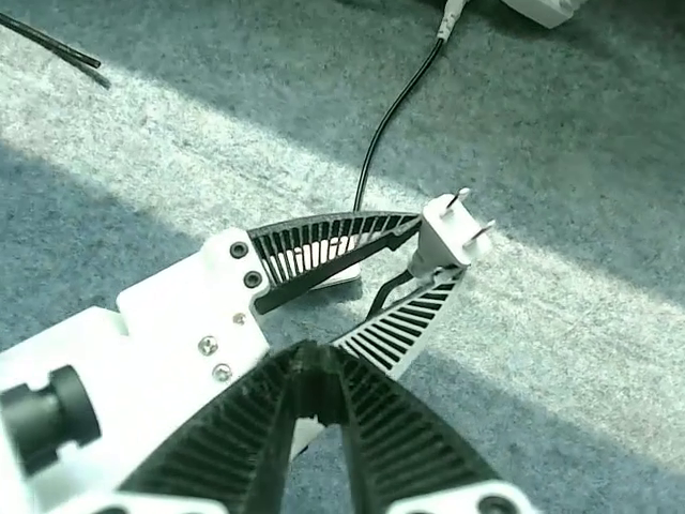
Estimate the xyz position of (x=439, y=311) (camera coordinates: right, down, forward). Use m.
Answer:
(0.028, 0.018, 0.159)

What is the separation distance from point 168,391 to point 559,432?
9.25 inches

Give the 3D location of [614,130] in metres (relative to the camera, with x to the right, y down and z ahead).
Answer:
(0.161, -0.079, 0.301)

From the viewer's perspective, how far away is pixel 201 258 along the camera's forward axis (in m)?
0.145

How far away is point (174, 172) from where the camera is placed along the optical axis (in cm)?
29.6

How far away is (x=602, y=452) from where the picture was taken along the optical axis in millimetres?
277

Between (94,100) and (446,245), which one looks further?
(94,100)

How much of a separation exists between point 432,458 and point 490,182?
9.34 inches

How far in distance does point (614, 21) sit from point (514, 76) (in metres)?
0.076

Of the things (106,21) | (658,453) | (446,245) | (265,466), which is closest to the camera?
(265,466)

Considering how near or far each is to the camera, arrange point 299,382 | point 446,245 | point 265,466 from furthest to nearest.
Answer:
point 446,245 > point 299,382 > point 265,466

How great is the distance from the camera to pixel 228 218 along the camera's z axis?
293mm

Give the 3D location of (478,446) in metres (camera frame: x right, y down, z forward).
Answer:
(0.071, 0.108, 0.278)

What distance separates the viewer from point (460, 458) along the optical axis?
8.4 centimetres

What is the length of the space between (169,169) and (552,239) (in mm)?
237

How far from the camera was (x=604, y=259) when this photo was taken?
0.952 ft

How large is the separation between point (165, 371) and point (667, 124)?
32.0 centimetres

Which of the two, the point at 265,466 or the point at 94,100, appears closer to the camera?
the point at 265,466

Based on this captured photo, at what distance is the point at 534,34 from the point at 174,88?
23.0 cm

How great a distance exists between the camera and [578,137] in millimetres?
300

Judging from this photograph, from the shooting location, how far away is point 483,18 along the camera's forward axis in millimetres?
310

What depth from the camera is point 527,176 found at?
0.297m
